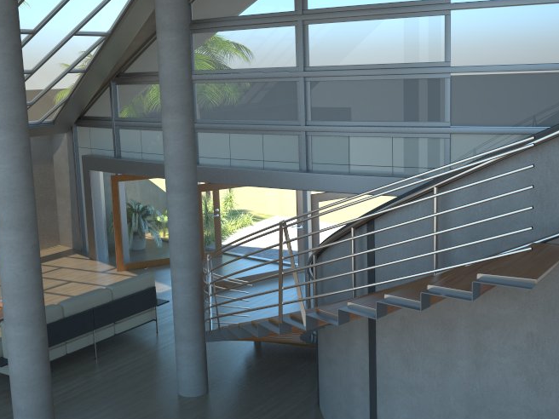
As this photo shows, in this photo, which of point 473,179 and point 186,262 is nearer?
point 473,179

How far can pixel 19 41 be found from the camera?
685cm

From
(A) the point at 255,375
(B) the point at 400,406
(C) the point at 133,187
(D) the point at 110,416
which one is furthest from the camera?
(C) the point at 133,187

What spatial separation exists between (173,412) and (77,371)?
2.01 meters

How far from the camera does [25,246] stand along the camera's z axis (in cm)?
706

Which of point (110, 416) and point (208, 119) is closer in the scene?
point (110, 416)

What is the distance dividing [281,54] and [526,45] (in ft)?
13.0

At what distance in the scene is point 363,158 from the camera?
39.2ft

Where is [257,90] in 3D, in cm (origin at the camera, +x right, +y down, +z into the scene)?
(-37, -203, 1289)

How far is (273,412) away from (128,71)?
8.57m

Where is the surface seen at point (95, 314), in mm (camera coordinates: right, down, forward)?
(-2564, 1469, 10620)

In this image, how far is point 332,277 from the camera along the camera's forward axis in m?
5.29

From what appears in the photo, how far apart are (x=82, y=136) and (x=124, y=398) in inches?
341

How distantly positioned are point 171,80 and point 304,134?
4.12 m

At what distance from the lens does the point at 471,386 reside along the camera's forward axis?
6.13 meters

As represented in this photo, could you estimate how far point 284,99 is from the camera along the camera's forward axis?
41.3ft

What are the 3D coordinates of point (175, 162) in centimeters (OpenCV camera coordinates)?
(-120, -55, 881)

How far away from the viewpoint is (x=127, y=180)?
15.2m

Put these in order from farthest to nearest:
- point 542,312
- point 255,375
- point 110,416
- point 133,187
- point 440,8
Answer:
point 133,187 → point 440,8 → point 255,375 → point 110,416 → point 542,312

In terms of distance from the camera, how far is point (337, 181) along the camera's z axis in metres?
11.9

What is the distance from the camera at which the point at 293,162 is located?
41.6 ft

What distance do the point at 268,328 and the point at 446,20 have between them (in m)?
6.54
